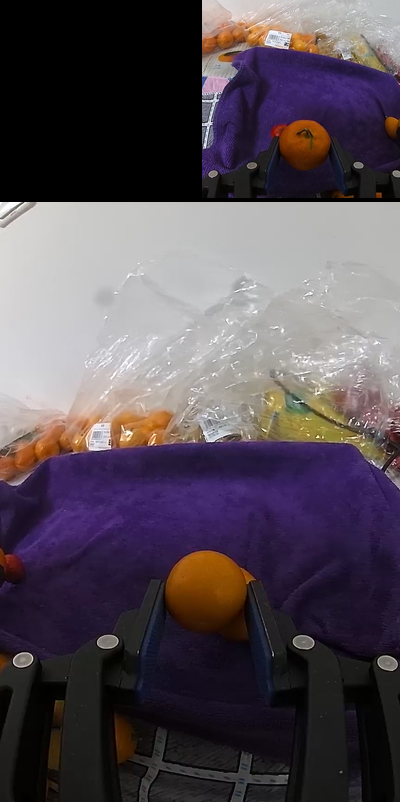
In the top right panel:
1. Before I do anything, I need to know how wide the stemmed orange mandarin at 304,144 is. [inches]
roughly 1.6 inches
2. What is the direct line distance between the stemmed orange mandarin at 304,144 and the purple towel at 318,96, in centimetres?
roughly 12.6 centimetres
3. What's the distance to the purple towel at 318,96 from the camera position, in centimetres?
roughly 21.1 centimetres
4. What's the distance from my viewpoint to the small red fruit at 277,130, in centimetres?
roughly 13.9 centimetres
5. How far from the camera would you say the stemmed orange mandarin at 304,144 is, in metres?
roughly 0.095 metres
